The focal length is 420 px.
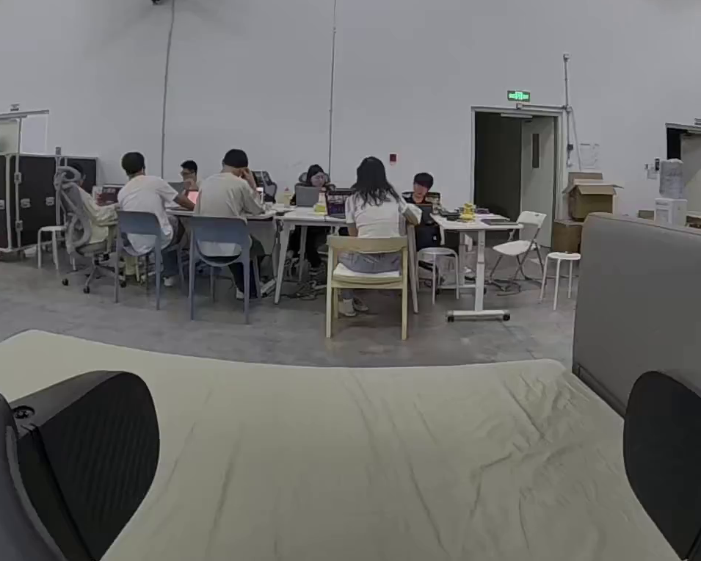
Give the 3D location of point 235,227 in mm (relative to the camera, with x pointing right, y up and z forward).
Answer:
(-844, 367, 3004)

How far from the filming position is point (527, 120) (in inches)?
249.66

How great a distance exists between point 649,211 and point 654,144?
1.199 meters

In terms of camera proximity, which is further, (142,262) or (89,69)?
(89,69)

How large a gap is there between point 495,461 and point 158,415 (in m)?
0.828

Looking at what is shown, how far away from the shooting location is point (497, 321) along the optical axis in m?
3.220

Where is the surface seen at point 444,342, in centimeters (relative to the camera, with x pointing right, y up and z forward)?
(63.2, -44.0, 283.5)

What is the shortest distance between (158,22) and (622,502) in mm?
7387

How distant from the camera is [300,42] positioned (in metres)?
5.413

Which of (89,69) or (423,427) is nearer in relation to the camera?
(423,427)

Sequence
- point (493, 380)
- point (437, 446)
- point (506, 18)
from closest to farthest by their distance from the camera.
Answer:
point (437, 446)
point (493, 380)
point (506, 18)

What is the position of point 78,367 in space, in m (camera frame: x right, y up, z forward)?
(-0.893, -0.333, 1.213)

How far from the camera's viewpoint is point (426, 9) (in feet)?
17.219

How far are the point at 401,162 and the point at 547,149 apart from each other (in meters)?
2.512

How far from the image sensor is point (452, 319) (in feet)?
10.689

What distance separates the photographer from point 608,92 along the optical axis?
18.098ft

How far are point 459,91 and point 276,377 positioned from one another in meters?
5.565

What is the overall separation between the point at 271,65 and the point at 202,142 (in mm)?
1545

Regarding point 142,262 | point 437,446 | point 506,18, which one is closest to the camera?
point 437,446

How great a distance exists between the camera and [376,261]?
2.894 metres

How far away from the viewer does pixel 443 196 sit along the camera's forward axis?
234.67 inches

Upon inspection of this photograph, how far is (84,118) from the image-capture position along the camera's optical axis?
5.726m

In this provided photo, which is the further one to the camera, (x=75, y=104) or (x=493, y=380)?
(x=75, y=104)
